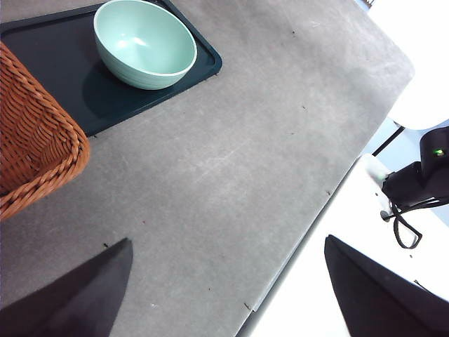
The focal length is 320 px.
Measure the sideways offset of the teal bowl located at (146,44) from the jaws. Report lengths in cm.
Left by 11.5 centimeters
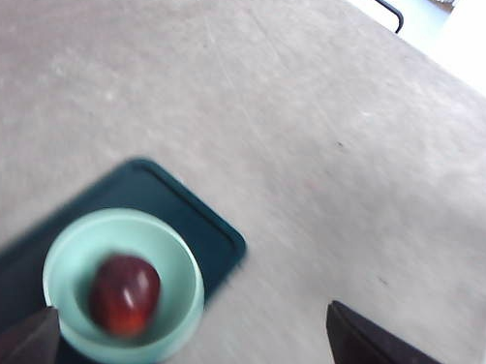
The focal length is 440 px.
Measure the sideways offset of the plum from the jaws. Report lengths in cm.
Left by 5.7 centimeters
